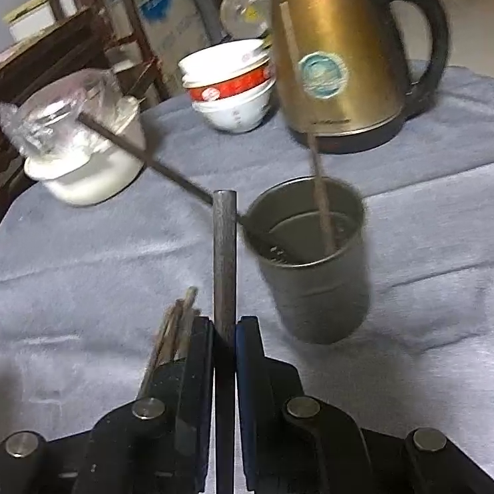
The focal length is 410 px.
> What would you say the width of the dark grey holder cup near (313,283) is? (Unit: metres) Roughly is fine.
0.07 m
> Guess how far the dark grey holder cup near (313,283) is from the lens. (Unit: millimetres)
245 mm
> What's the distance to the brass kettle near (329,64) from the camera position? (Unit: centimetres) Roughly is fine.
39 cm
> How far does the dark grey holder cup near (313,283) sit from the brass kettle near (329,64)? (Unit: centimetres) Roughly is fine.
25 cm
